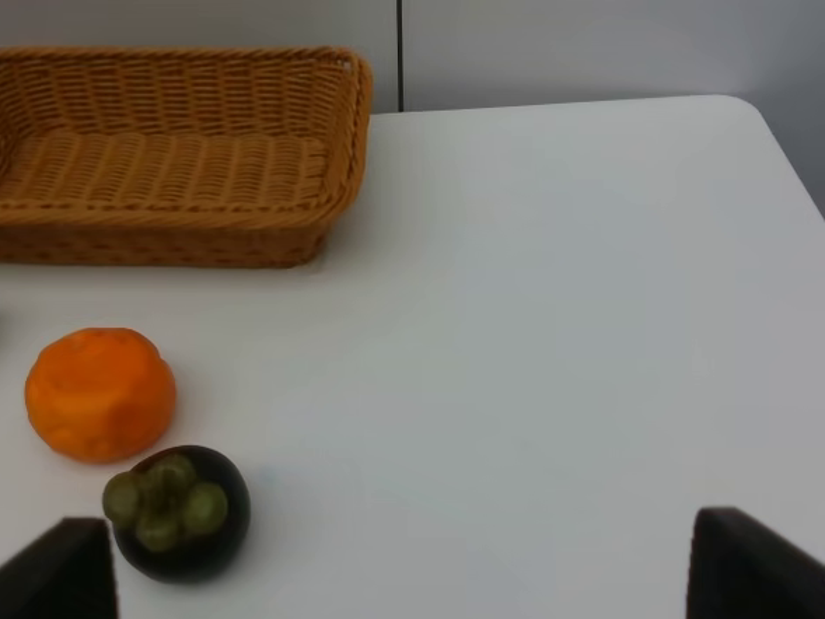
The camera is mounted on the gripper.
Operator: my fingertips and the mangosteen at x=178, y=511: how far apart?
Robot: Estimated at 275 millimeters.
